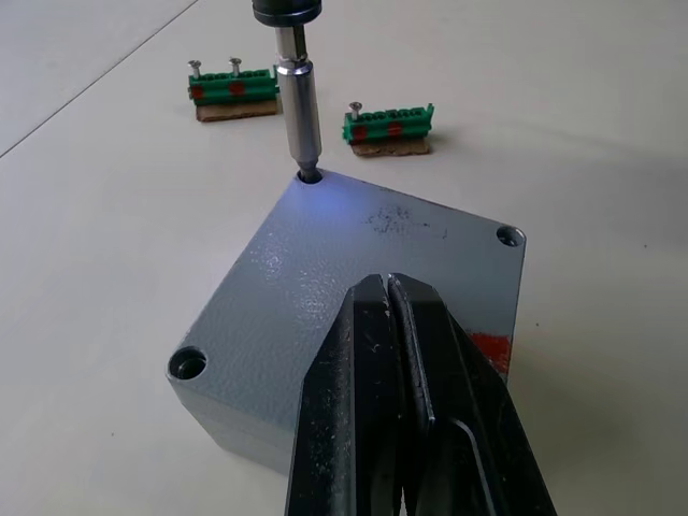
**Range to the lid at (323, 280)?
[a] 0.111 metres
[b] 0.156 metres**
[a]

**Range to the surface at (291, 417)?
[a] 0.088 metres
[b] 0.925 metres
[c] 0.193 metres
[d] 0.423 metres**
[a]

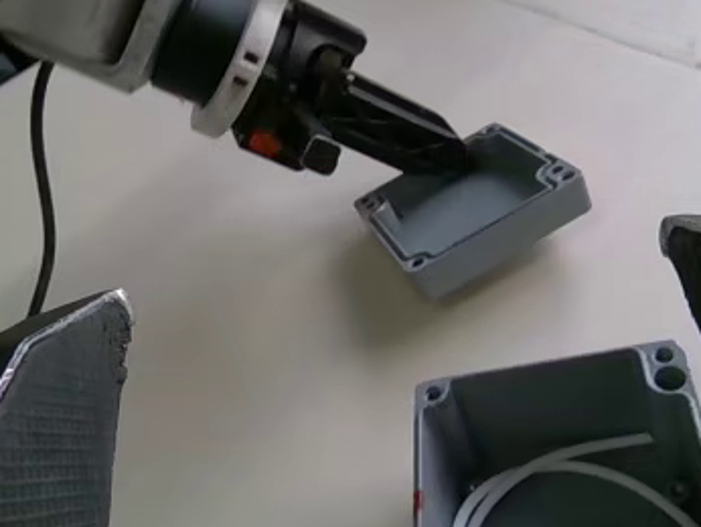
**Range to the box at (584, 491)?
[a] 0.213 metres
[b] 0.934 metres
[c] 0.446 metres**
[a]

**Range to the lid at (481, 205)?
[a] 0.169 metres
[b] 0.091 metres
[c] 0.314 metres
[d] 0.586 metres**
[c]

